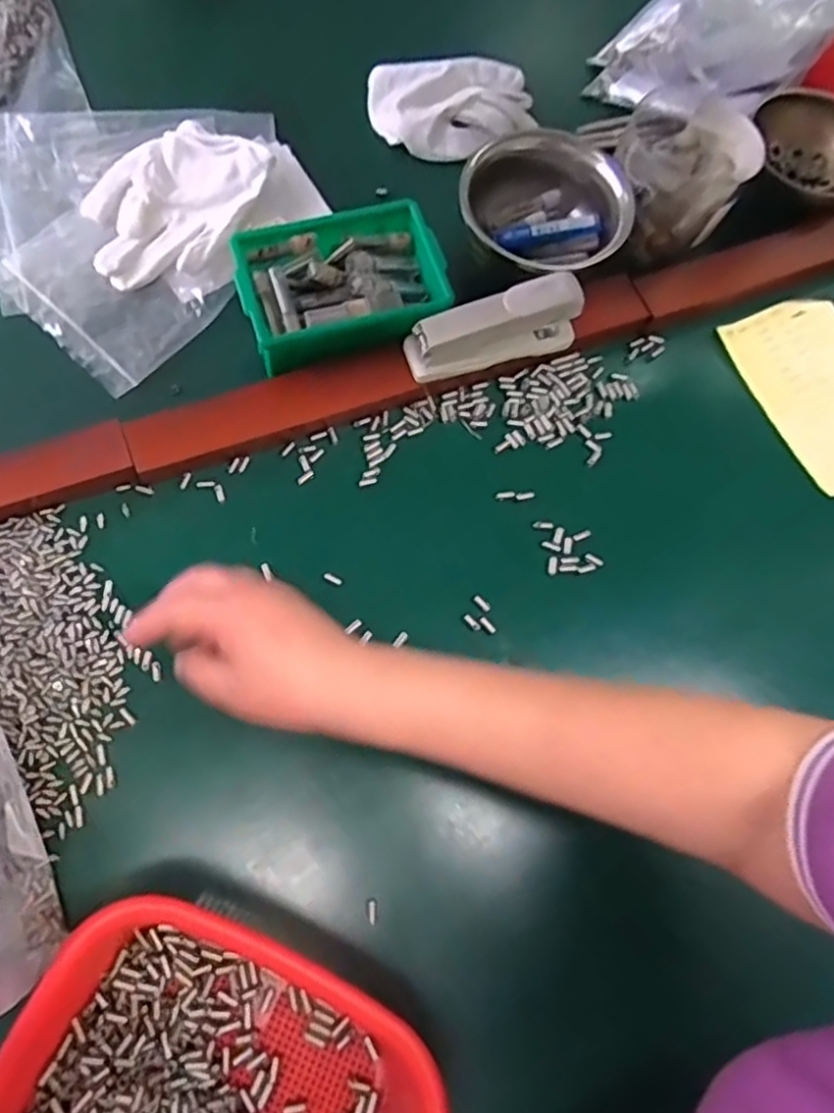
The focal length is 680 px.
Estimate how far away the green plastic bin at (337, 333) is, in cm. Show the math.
Edge pixels: (242, 311), (442, 250)
Real size ≈ 15.7 cm
Apparent size = √((442 - 242)² + (311 - 250)²) = 209 px
Depth = focal length · real size / apparent size = 680 · 15.7 / 209 = 51.1 cm
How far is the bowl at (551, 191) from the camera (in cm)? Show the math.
Edge pixels: (459, 201), (634, 201)
Real size ≈ 13.2 cm
Apparent size = 634 - 459 = 175 px
Depth = focal length · real size / apparent size = 680 · 13.2 / 175 = 51.3 cm
